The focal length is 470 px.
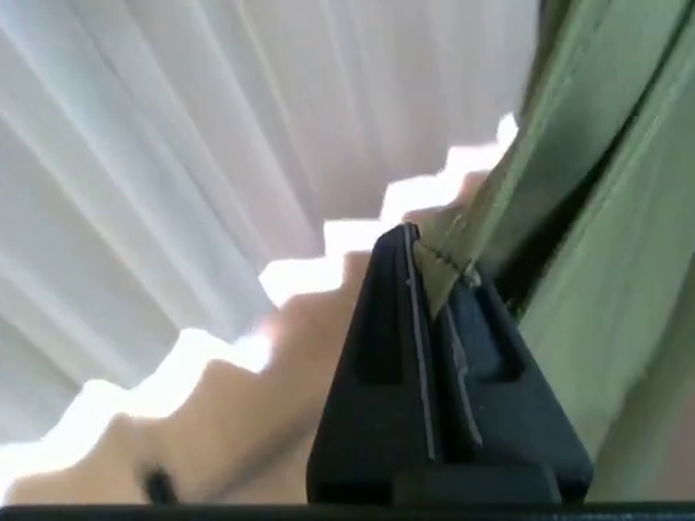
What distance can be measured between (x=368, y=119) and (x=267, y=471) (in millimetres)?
680

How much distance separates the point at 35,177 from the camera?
68.6 centimetres

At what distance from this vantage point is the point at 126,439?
3.156 ft

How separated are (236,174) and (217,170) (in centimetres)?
3.3

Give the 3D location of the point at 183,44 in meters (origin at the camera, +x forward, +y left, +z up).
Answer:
(0.690, 0.233, 0.308)

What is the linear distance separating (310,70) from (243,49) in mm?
123

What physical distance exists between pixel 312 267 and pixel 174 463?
465 mm

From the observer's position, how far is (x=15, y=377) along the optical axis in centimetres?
83.4

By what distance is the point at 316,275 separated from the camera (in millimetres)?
1083

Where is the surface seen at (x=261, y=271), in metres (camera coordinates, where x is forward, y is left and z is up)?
(1.019, 0.182, -0.021)

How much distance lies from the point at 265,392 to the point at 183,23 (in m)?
0.661

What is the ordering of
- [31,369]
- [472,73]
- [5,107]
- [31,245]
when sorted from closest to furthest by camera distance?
[5,107]
[31,245]
[31,369]
[472,73]

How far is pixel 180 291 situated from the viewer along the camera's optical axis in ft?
2.856

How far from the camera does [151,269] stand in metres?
0.836

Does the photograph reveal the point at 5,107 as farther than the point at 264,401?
No

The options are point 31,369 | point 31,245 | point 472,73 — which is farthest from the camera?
point 472,73

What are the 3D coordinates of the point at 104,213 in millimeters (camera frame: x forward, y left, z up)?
(743, 365, 72)

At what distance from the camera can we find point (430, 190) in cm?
116.2

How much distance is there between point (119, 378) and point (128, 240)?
30.4 centimetres

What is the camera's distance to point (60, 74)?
59.4 cm

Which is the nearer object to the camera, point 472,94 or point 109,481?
point 109,481

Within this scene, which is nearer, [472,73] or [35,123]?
[35,123]

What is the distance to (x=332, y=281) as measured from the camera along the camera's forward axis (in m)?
1.099
